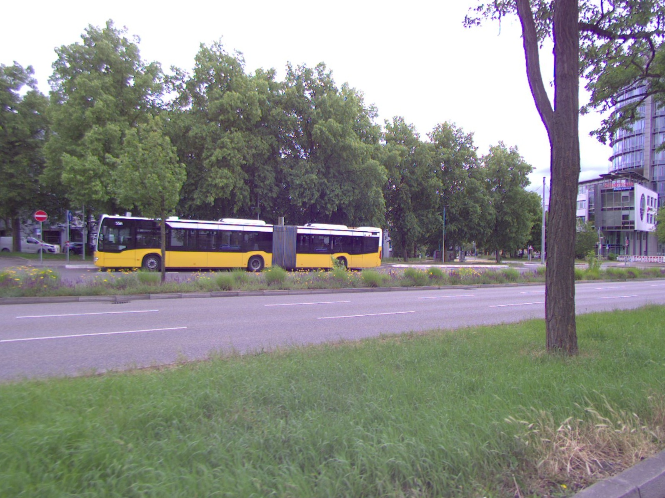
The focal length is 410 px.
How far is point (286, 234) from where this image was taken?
25930 millimetres

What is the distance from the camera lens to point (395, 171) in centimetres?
3991

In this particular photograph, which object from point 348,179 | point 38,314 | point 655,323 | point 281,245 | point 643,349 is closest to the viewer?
point 643,349

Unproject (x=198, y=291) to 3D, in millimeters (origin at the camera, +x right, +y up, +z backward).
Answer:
(-4682, -1428, -14148)

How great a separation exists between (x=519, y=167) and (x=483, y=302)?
41.1 m

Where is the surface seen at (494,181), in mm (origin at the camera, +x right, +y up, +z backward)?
(19434, 7816, -49675)

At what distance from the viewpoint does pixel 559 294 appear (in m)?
5.52

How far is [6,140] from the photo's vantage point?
33075mm

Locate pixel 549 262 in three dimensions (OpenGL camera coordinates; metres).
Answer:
(2.92, -0.18, -5.59)

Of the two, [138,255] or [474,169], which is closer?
[138,255]

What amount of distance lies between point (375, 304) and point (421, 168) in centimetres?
3278

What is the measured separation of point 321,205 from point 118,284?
19.5m

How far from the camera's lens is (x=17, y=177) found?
3042 cm

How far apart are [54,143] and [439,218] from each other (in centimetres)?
3358

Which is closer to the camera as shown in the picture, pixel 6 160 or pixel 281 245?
pixel 281 245

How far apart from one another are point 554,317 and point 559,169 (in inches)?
75.2

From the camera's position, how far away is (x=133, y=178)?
13.6m

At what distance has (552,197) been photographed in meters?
5.58

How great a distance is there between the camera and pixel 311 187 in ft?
95.0

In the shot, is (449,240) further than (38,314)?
Yes

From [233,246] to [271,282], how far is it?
921cm

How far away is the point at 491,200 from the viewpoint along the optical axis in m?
45.8

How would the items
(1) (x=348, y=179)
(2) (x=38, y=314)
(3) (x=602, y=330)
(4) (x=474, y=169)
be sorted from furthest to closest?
(4) (x=474, y=169), (1) (x=348, y=179), (2) (x=38, y=314), (3) (x=602, y=330)
